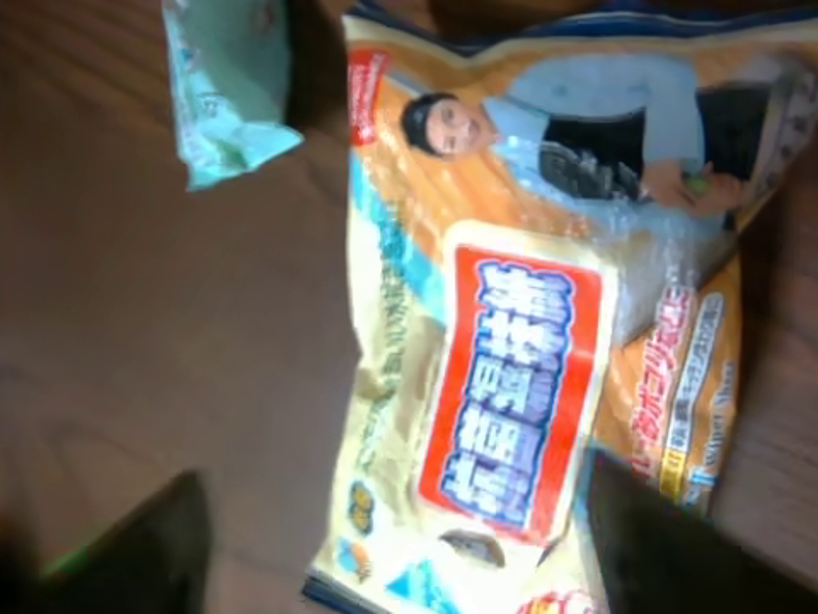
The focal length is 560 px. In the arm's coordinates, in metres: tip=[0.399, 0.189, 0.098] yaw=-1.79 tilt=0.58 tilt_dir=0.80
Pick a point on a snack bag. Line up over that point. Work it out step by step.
Snack bag: at (225, 33)
Spot straight below the gripper: (504, 398)
Gap right in the image ≈ -0.105 m
Gap up in the image ≈ 0.115 m
Image right, in the arm's axes = (cos(yaw), sin(yaw)) = (cos(-1.79), sin(-1.79)) = (-0.217, -0.976)
Image up, in the arm's axes = (-sin(yaw), cos(yaw)) = (0.976, -0.217)
Move = gap right × image right + gap up × image up = -0.105 × (-0.217, -0.976) + 0.115 × (0.976, -0.217) = (0.135, 0.078) m
Goal = tip + move = (0.399, 0.189) + (0.135, 0.078) = (0.534, 0.267) m
Length of the move = √(0.135² + 0.078²) = 0.156 m
Lined up already (within 0.02 m)? 0.156 ≥ 0.02, so no
